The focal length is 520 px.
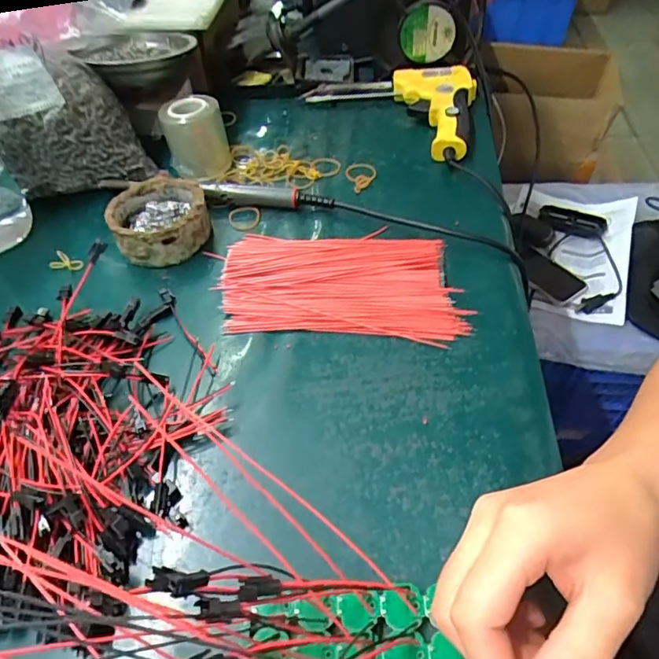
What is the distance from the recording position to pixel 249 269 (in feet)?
1.405

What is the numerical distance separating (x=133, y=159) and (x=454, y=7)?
0.385 meters

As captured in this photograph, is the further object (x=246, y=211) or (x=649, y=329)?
(x=649, y=329)

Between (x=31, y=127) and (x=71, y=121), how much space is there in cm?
3.4

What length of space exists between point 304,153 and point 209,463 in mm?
363

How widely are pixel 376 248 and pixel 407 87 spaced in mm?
270

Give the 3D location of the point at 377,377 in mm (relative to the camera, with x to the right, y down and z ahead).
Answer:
(34, 34, 371)

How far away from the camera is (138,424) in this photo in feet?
1.089

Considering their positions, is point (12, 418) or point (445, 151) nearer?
point (12, 418)

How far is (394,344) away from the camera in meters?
0.390

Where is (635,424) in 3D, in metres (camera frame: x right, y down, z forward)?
(0.164, 0.051, 0.281)

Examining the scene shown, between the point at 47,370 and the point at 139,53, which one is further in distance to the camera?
the point at 139,53

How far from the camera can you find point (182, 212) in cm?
47.5

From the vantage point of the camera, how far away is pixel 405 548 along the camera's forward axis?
0.962 ft

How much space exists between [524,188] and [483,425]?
0.847 metres

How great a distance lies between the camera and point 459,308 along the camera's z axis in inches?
15.56

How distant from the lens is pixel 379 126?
0.600 meters

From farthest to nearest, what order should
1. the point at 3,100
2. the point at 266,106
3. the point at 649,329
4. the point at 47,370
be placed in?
the point at 649,329
the point at 266,106
the point at 3,100
the point at 47,370

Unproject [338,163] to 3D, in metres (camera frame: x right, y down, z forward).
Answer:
(0.010, -0.177, 0.558)

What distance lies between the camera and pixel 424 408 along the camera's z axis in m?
0.352

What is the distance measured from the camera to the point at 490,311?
0.396 m

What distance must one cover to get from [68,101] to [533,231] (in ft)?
2.663

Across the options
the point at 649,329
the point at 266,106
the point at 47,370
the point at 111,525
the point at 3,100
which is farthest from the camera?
the point at 649,329
